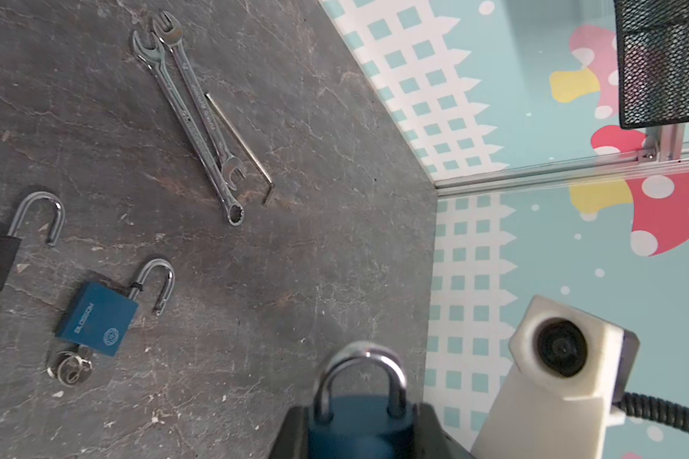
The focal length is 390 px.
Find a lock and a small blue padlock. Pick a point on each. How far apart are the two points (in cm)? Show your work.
Lock: at (360, 427), depth ≈ 8.3 cm
Small blue padlock: at (100, 314), depth ≈ 25.4 cm
Difference in the image plane ≈ 16.6 cm
Depth difference = 25.4 − 8.3 = 17.1 cm
Distance = √(difference in the image plane² + depth difference²) = √(16.6² + 17.1²) = 23.8 cm
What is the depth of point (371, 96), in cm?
65.2
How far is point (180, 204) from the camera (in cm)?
32.7
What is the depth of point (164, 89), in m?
0.320
